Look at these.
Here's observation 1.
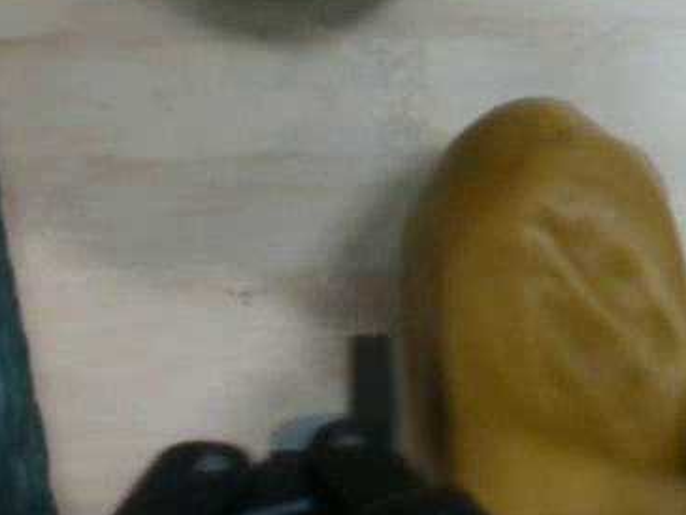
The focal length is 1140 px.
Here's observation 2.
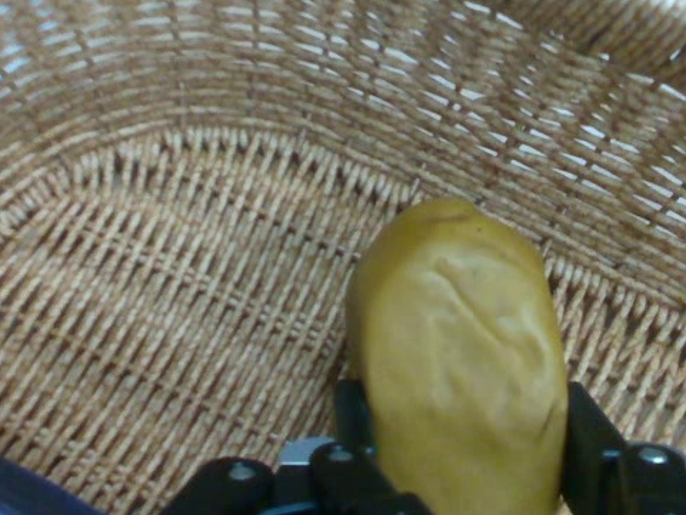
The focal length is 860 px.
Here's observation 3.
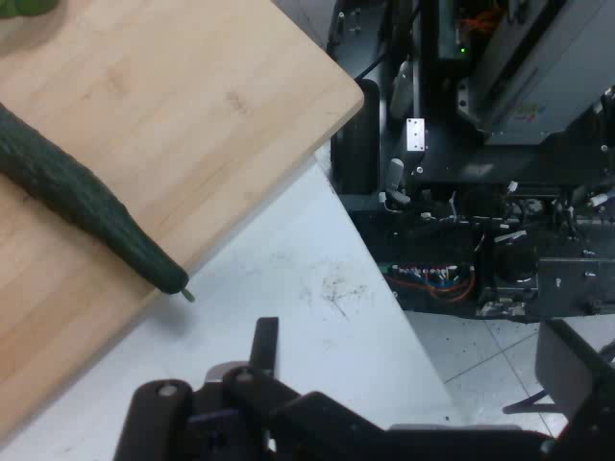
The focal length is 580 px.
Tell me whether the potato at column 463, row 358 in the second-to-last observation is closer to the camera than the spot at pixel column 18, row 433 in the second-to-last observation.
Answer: yes
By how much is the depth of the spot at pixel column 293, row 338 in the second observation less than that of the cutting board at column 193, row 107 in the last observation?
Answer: 15.6 cm
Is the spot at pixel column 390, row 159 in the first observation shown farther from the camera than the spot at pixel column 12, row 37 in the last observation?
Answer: no
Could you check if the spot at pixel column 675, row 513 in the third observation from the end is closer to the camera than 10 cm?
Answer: no
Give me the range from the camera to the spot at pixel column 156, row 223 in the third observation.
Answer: 39.2 cm
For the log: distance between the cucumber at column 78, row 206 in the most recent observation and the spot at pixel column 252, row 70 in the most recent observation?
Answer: 15.2 cm
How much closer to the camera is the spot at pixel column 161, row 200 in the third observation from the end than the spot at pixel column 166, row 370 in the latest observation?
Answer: 14.5 cm
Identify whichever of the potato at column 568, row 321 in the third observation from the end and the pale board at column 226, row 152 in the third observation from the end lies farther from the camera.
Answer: the pale board
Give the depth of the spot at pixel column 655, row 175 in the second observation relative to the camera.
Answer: 23.6 cm
